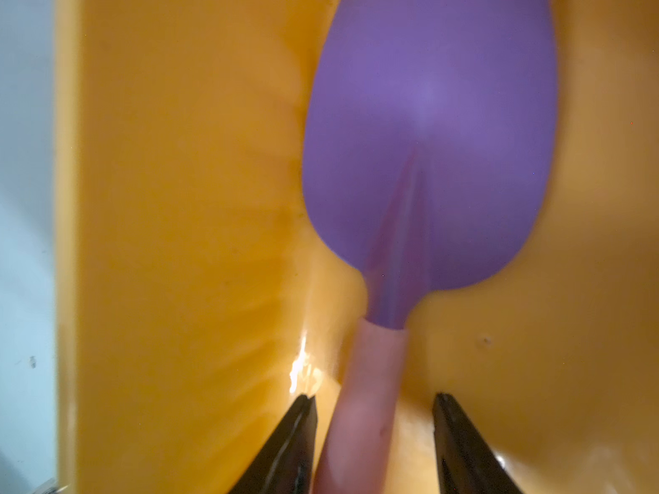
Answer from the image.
| fingers to the purple plastic toy shovel forward along the gripper's pointing direction | 0.9 in |
| Vertical direction from the tool axis to the purple plastic toy shovel in wrist view | Up |
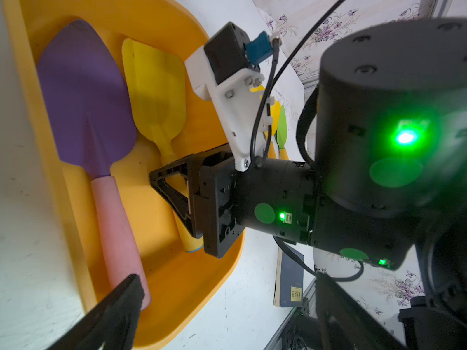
| fingers to the wooden handle located at (122, 257) forward along the gripper's pointing direction | 2.0 in |
| Vertical direction from the tool axis to the purple shovel in wrist view | Up |
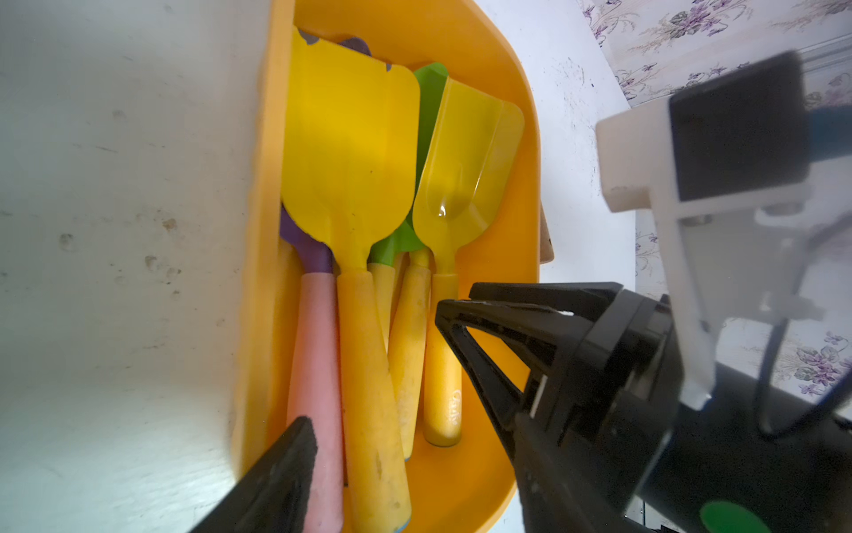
| fingers to the pink handle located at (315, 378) forward along the gripper's pointing direction | 1.4 in |
| Vertical direction from the tool axis to the yellow shovel located at (480, 123) in wrist view | Up |
